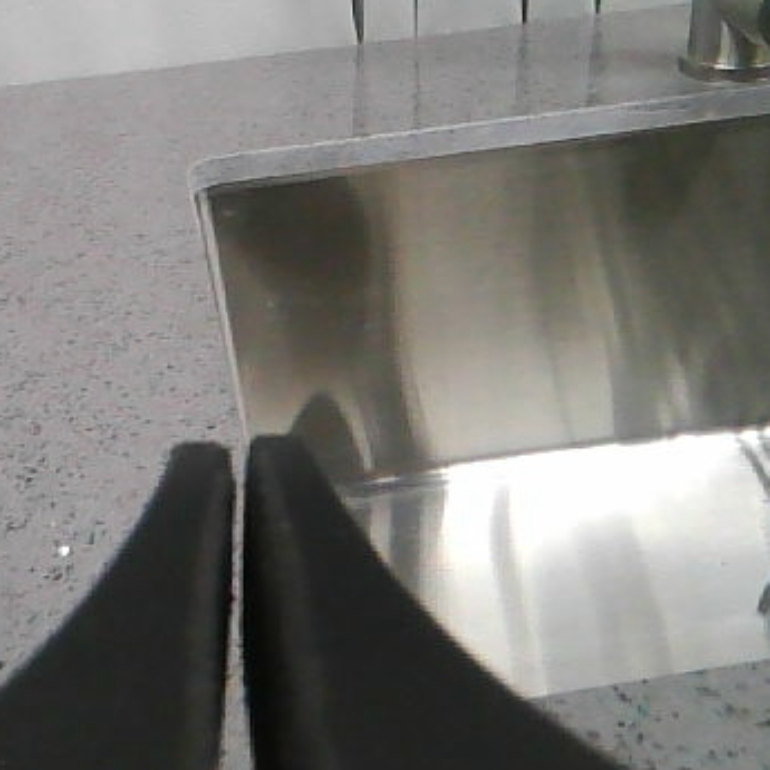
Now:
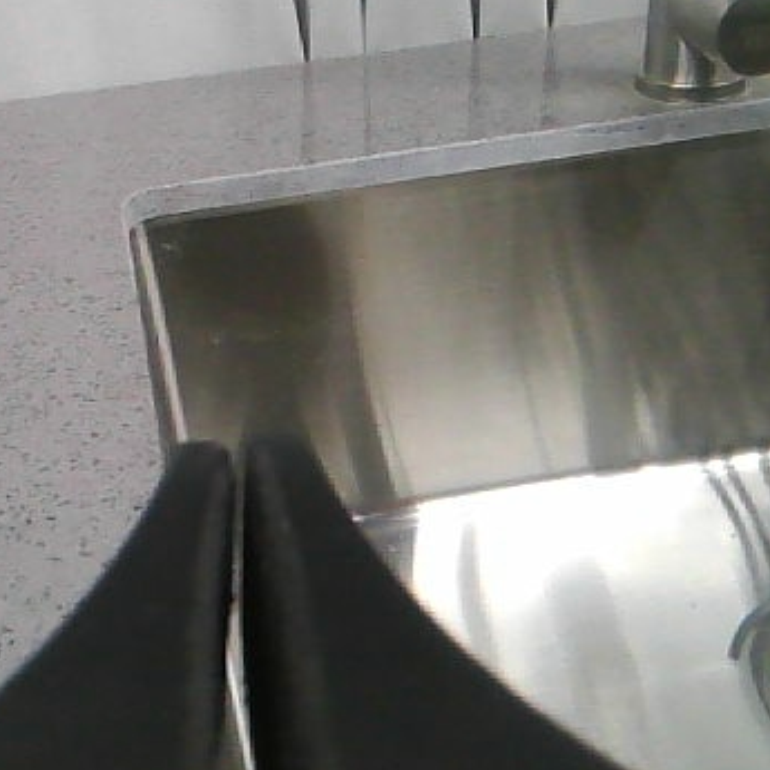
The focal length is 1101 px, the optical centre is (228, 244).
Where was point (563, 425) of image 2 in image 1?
[600, 394]
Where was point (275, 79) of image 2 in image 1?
[330, 59]
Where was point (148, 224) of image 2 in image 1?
[211, 191]
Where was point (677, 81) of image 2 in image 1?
[720, 62]
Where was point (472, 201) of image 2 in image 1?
[517, 175]
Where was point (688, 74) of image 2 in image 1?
[731, 55]
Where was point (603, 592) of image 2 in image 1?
[634, 552]
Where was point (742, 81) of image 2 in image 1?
out of view
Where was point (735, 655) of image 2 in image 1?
[763, 609]
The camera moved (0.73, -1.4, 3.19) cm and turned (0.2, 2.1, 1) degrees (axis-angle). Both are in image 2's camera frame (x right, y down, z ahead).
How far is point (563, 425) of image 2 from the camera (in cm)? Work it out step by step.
Match in image 1: (600, 394)
Lens distortion: small
Without the rotation = (600, 394) rotated by (-0.2, -2.1, -1) degrees = (558, 390)
Shift in y = 390 - 425 = -35 px
Pixels from centre = 390 - 244 = 146 px
Depth = (focal length * move down - pixels from centre * move ahead) / shift = (1101 * (-1.4) - 146 * 3.19) / (-35) = (-1541.4 - 465.74) / (-35) = -2007.14 / (-35) = 57.3 cm
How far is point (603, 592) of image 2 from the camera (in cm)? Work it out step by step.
Match in image 1: (634, 552)
Lens distortion: small
Without the rotation = (634, 552) rotated by (-0.2, -2.1, -1) degrees = (594, 545)
Shift in y = 545 - 592 = -47 px
Pixels from centre = 545 - 244 = 301 px
Depth = (focal length * move down - pixels from centre * move ahead) / shift = (1101 * (-1.4) - 301 * 3.19) / (-47) = (-1541.4 - 960.19) / (-47) = -2501.59 / (-47) = 53.2 cm
